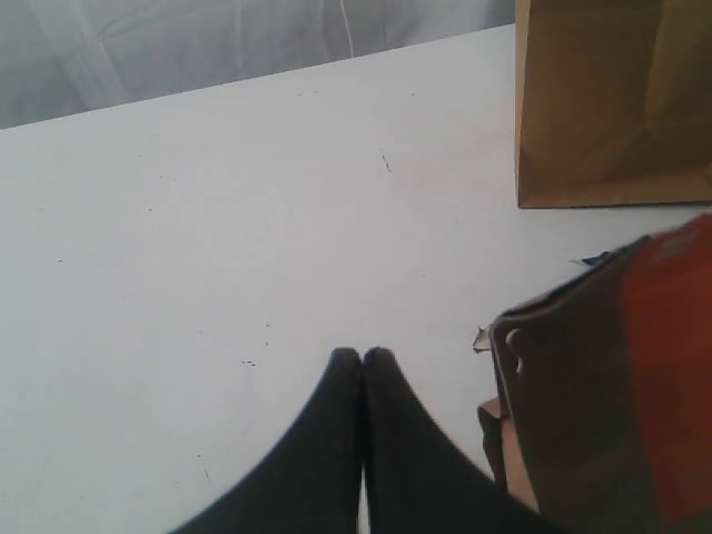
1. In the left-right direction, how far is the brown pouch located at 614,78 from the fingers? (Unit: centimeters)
15.4cm right
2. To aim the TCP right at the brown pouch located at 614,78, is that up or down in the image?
Up
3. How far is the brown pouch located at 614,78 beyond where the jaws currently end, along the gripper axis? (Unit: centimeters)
24.3cm
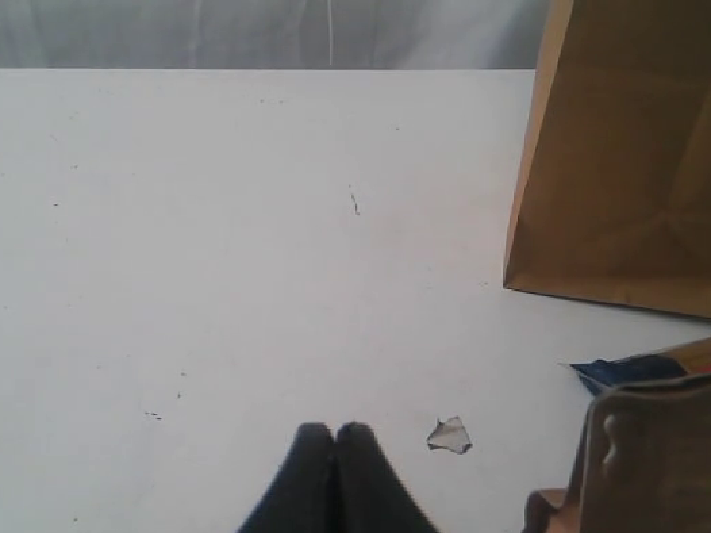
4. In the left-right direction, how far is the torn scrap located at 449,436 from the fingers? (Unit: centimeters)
5.9cm right
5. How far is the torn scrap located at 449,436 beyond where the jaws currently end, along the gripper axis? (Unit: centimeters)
17.9cm
